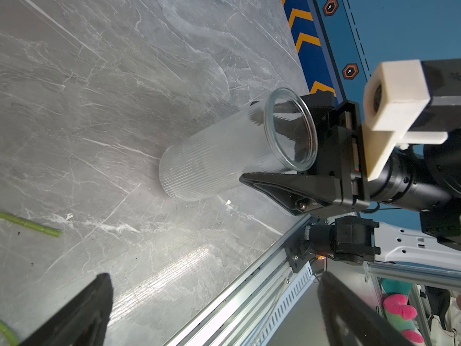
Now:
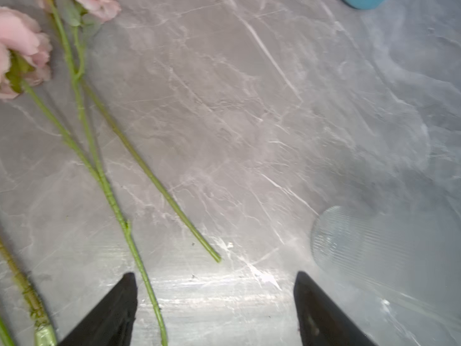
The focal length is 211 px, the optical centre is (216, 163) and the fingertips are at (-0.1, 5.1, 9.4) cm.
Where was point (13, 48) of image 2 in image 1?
out of view
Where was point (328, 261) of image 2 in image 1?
[176, 190]
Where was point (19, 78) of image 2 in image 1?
out of view
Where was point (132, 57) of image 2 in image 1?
out of view
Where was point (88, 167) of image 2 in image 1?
out of view
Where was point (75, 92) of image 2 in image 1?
out of view
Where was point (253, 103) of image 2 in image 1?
[47, 69]
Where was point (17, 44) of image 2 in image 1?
out of view
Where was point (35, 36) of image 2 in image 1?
out of view
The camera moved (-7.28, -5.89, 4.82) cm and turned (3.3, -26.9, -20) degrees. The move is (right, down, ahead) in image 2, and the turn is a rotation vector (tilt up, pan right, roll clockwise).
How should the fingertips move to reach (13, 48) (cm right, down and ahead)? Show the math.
In image 1: out of view, so can't triangulate
Estimated depth ≈ 18.9 cm
Right of the camera ≈ -18.2 cm
Down from the camera ≈ -9.7 cm
From the fingertips = (right, down, depth) - fingertips = (-18.2, -9.7, 18.9) - (-0.1, 5.1, 9.4) = (-18.1, -14.8, 9.5) cm
Would the fingertips close on that exact spot? no
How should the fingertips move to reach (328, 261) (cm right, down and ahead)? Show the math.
In image 1: (176, 190)
Lens distortion: small
With the camera's turn undone = (176, 190) rotated by (-3.3, 26.9, 20) degrees = (266, 205)
Shift in x = 266 - 328 = -62 px
Pixels from centre = 266 - 216 = 50 px
Depth = (focal length · move right - pixels from centre · move ahead) / shift = (211 · (-7.28) - 50 · 4.82) / (-62) = (-1536.08 - 241) / (-62) = -1777.08 / (-62) = 28.7 cm
Right of the camera ≈ 15.3 cm
Down from the camera ≈ 12.4 cm
From the fingertips = (right, down, depth) - fingertips = (15.3, 12.4, 28.7) - (-0.1, 5.1, 9.4) = (15.4, 7.3, 19.3) cm
Would the fingertips close on that exact spot? no
